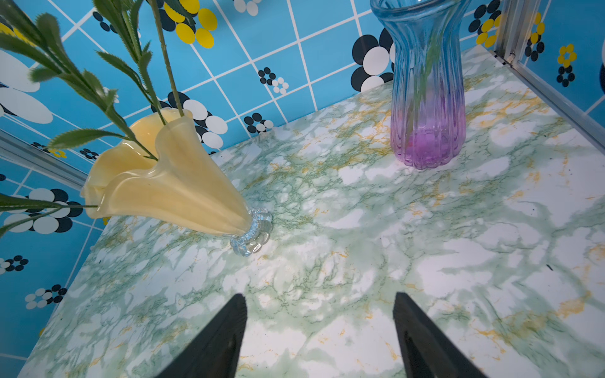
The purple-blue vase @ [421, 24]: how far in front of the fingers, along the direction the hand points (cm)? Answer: 19.0 centimeters
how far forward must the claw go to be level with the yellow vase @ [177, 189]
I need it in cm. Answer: 14.9 centimeters
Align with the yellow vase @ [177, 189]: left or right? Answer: left
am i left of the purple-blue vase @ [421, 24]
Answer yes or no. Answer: yes
